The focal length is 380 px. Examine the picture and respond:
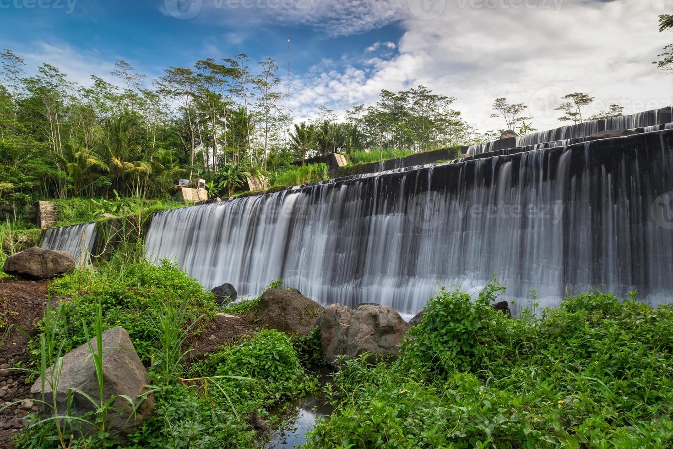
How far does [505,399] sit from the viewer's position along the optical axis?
88.4 inches

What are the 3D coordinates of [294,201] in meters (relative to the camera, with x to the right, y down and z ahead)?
(-1.23, -0.66, 11.06)

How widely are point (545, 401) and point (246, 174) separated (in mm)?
26940

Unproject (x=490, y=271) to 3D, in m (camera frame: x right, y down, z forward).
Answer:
(2.82, 0.85, 6.98)

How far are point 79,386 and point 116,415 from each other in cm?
37

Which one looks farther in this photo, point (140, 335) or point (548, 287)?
point (548, 287)

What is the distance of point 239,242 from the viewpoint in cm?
1204

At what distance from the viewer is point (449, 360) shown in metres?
3.49

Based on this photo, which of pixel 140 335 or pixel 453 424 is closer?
pixel 453 424

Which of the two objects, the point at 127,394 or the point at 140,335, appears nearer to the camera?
the point at 127,394

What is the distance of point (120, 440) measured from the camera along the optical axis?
2838 mm

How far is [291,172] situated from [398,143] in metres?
23.3

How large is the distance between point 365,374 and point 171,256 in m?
11.7

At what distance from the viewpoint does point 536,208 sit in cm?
682

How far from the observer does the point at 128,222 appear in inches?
683

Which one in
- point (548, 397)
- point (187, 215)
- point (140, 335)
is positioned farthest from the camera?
point (187, 215)

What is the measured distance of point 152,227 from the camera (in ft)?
52.6

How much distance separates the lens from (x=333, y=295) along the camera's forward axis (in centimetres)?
895

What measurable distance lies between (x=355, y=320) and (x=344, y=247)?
4375 millimetres

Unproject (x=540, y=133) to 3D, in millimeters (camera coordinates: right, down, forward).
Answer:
(7585, -3389, 14141)

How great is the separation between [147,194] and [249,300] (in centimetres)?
2858

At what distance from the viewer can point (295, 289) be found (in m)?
7.83

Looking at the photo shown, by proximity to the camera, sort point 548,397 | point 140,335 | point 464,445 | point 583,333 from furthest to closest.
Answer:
1. point 140,335
2. point 583,333
3. point 548,397
4. point 464,445
